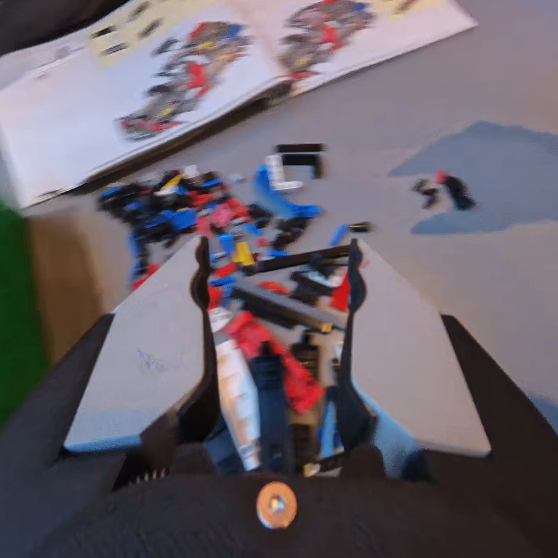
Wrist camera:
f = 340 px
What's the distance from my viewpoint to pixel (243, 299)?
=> 278 mm
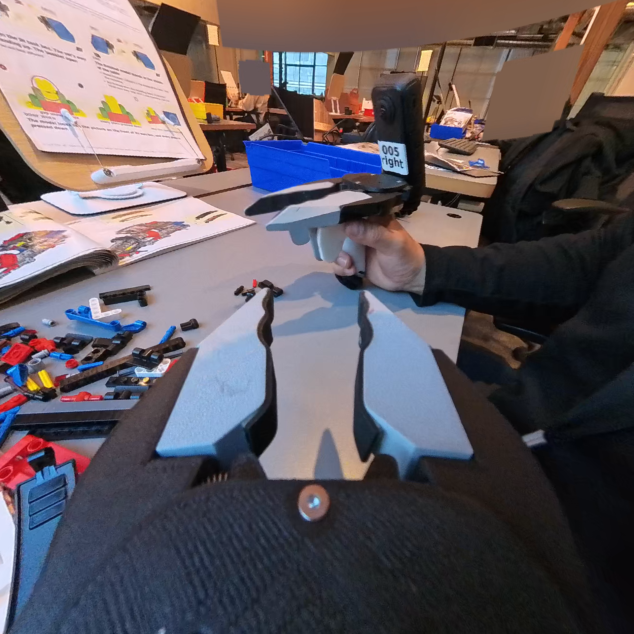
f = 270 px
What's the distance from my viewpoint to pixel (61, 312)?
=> 265 mm
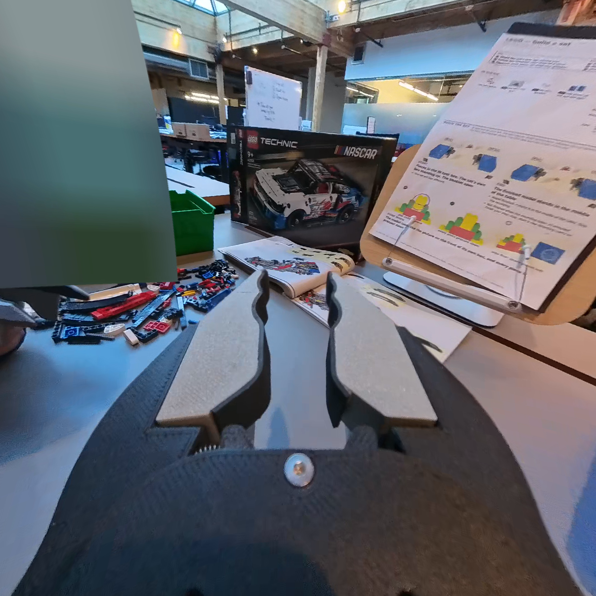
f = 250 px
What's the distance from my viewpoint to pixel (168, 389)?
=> 70 mm
